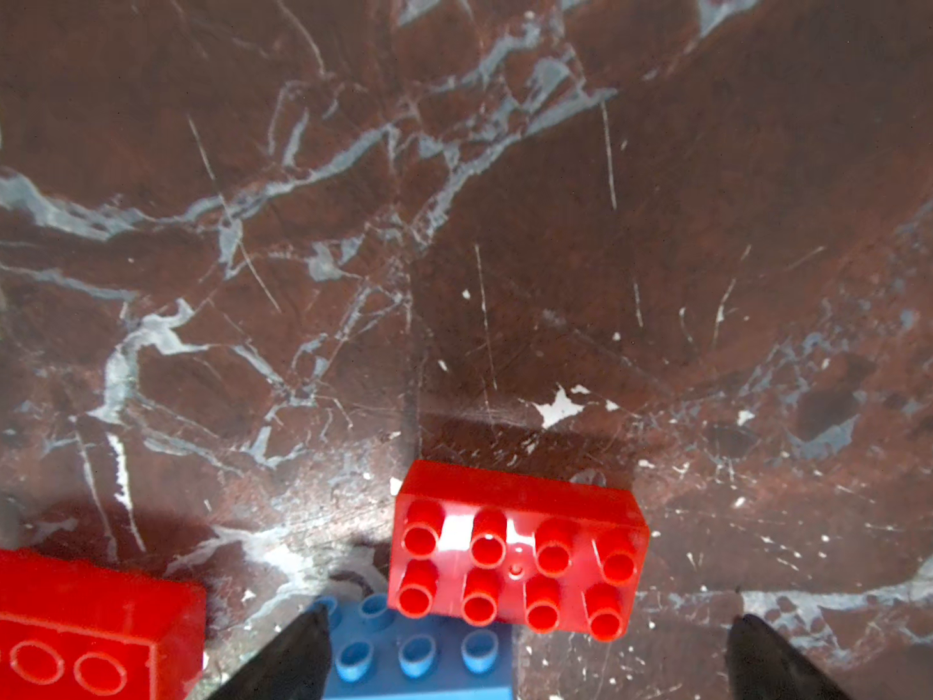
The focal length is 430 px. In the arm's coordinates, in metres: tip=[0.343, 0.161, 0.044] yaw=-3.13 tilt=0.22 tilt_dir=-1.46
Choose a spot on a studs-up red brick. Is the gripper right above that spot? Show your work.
Studs-up red brick: at (516, 552)
Spot straight below the gripper: (518, 579)
Offset right in the image: about 0.000 m
Offset up in the image: about 0.007 m
Image right, in the arm's axes = (cos(yaw), sin(yaw)) = (cos(-3.13), sin(-3.13)) = (-1.000, -0.012)
Image up, in the arm's axes = (-sin(yaw), cos(yaw)) = (0.012, -1.000)
Move = offset right * image right + offset up * image up = 0.000 * (-1.000, -0.012) + 0.007 * (0.012, -1.000) = (0.000, -0.007) m
Goal = tip + move = (0.343, 0.161) + (0.000, -0.007) = (0.343, 0.154) m
Distance to move = sqrt(0.000^2 + (-0.007)^2) = 0.007 m
Lined up (within 0.02 m)? 0.007 < 0.02, so yes
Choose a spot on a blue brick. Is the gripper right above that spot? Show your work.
Blue brick: at (416, 690)
Spot straight below the gripper: (518, 579)
Offset right in the image: about -0.024 m
Offset up in the image: about -0.023 m
Image right, in the arm's axes = (cos(yaw), sin(yaw)) = (cos(-3.13), sin(-3.13)) = (-1.000, -0.012)
Image up, in the arm's axes = (-sin(yaw), cos(yaw)) = (0.012, -1.000)
Move = offset right * image right + offset up * image up = -0.024 * (-1.000, -0.012) + (-0.023) * (0.012, -1.000) = (0.024, 0.023) m
Goal = tip + move = (0.343, 0.161) + (0.024, 0.023) = (0.367, 0.184) m
Distance to move = sqrt(0.024^2 + 0.023^2) = 0.033 m
Lined up (within 0.02 m)? 0.033 >= 0.02, so no
